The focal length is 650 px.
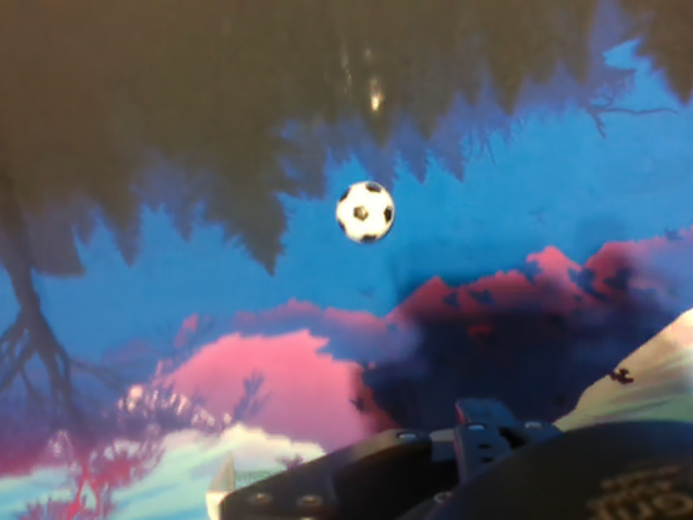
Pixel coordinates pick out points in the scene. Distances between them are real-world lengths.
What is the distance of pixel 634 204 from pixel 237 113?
10.17 inches

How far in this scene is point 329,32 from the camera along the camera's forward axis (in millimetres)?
404

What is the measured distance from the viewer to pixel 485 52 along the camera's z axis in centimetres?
40.3

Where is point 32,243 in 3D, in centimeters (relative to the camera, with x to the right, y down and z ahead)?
(-20.1, -1.1, 42.9)

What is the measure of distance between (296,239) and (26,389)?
206mm

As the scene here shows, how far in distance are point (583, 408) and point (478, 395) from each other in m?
0.071

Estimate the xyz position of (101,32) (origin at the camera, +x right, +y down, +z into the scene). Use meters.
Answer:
(-0.149, -0.139, 0.408)

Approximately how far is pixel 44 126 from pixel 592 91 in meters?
0.343

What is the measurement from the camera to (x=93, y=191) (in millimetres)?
423

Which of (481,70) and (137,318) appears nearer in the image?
(481,70)

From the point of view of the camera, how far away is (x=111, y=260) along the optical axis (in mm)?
429

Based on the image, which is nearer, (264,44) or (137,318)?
(264,44)

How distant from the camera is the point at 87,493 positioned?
450mm

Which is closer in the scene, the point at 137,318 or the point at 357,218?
the point at 357,218

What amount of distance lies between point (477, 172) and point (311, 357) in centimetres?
16.2

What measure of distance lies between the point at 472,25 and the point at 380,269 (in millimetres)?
162

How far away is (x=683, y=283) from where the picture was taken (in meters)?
0.417

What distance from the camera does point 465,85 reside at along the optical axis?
0.406 metres

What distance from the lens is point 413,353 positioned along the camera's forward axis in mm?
428

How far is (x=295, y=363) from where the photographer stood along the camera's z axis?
433 millimetres

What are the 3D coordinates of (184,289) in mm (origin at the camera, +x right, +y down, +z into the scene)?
(-106, 19, 430)
